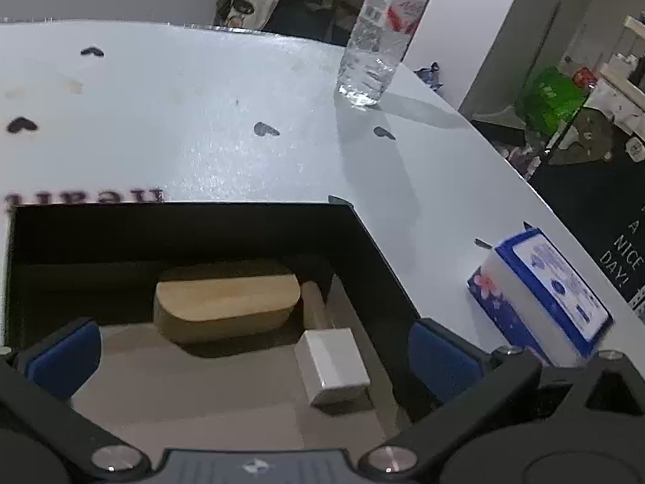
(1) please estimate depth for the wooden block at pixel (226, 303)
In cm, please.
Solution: 25.6 centimetres
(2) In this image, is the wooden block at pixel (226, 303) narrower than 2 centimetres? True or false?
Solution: false
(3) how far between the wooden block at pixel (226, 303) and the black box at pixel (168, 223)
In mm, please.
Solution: 54 millimetres
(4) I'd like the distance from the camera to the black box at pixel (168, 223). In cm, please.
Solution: 24.9 centimetres
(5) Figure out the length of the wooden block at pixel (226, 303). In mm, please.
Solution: 88 millimetres
